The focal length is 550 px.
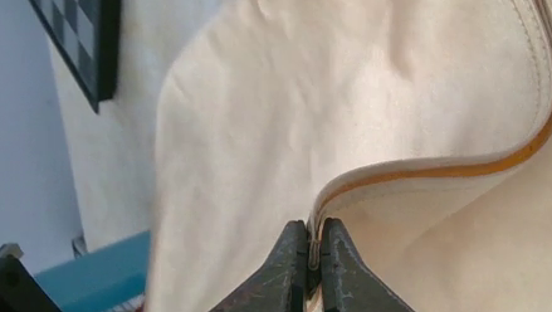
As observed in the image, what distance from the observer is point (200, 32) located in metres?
0.352

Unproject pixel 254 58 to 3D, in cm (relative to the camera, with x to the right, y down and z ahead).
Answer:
(-1.1, -5.5, 31.1)

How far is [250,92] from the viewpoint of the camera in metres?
0.321

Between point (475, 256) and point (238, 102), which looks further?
point (238, 102)

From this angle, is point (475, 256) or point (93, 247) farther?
point (93, 247)

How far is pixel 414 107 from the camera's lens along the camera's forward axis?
0.731ft

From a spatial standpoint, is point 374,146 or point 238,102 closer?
point 374,146

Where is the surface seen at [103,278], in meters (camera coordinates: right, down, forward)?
(-0.133, 0.096, 0.441)

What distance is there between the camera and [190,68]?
36.9 centimetres

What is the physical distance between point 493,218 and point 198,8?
0.241 meters

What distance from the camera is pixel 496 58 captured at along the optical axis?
0.188 meters

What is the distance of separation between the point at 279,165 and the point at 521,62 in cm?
15.9

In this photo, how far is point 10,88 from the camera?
737 mm

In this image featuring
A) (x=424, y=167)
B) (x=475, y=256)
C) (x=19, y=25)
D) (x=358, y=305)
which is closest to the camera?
(x=358, y=305)

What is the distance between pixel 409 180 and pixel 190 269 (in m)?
0.278

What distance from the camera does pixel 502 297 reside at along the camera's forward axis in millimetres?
208

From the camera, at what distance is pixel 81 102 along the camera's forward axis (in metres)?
0.640

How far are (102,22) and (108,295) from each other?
0.222 metres

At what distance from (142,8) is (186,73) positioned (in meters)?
0.095

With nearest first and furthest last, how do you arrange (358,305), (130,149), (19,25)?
(358,305)
(130,149)
(19,25)

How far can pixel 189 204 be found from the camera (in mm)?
398

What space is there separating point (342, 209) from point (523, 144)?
0.066 m

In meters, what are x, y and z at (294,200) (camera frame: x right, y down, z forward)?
(0.011, 0.025, 0.303)
